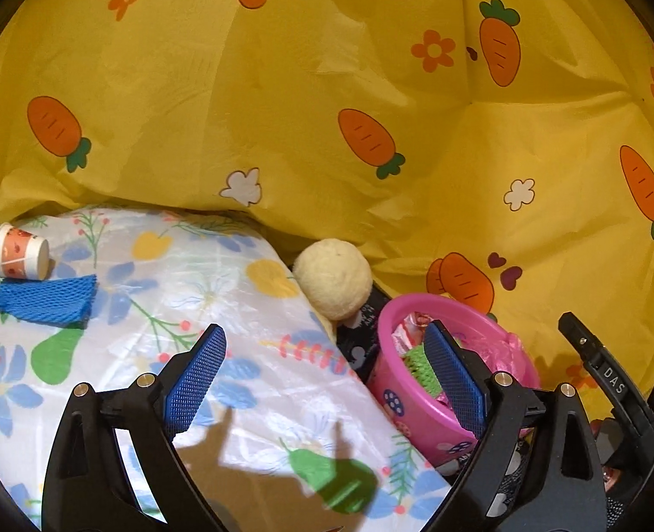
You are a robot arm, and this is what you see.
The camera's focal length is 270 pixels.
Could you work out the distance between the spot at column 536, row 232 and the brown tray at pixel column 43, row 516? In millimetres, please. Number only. Brown tray not found
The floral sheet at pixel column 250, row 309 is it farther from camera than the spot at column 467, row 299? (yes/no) No
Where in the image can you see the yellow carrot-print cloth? column 328, row 110
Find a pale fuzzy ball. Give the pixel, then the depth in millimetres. column 332, row 284, 418 mm
